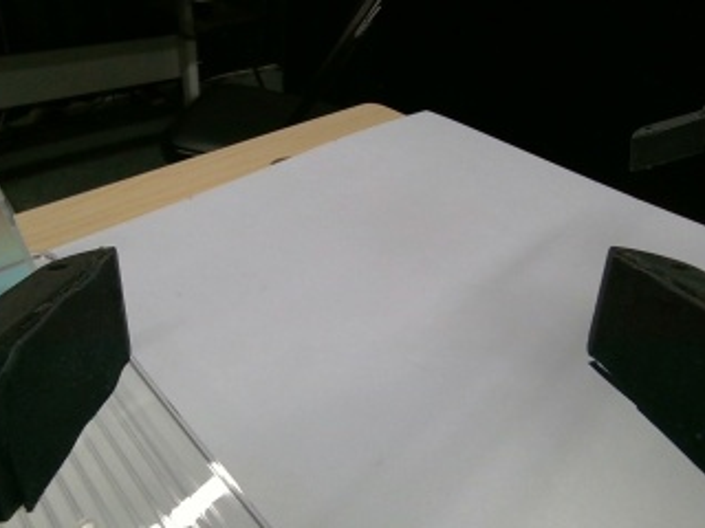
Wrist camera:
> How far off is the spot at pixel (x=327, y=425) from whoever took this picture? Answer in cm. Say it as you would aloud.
twenty-nine centimetres
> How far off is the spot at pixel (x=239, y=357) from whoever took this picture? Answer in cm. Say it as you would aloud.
thirty-two centimetres
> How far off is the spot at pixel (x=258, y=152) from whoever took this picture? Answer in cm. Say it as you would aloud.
fifty-seven centimetres
